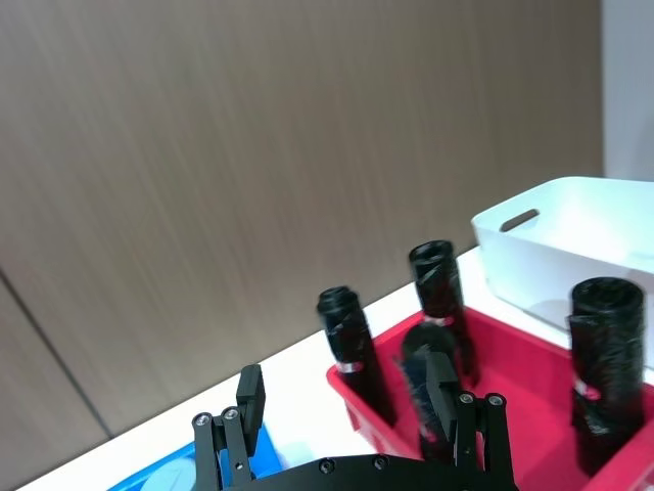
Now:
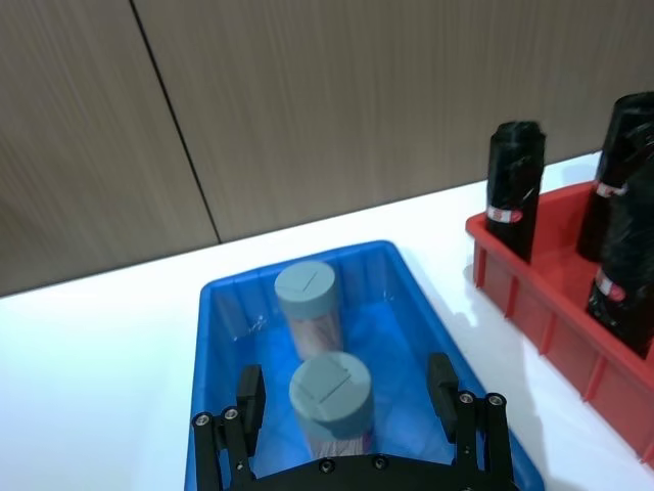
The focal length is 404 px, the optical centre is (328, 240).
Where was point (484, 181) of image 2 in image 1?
hidden
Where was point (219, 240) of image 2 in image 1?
[110, 436]
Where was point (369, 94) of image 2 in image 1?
[232, 266]
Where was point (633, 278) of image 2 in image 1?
[431, 422]
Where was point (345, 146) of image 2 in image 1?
[222, 314]
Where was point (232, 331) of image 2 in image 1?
out of view
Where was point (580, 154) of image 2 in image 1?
hidden
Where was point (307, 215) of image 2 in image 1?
[199, 385]
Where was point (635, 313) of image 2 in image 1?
[447, 450]
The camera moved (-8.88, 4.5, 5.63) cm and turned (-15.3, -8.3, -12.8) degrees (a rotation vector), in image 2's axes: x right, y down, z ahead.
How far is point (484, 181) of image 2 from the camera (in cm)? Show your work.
Match in image 1: hidden, so can't triangulate
Depth ≈ 58.6 cm
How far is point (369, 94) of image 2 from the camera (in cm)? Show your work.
Match in image 1: (232, 266)
Lens distortion: small
With the camera's turn undone = (232, 266) rotated by (15.3, 8.3, 12.8) degrees = (299, 143)
Disparity in x = 299 - 369 = -70 px
Pixels from centre = 299 - 328 = -29 px
Depth = (focal length * move right - pixels from centre * move ahead) / disparity = (404 * (-8.88) - (-29) * 5.63) / (-70) = (-3587.52 - (-163.27)) / (-70) = -3424.25 / (-70) = 48.9 cm
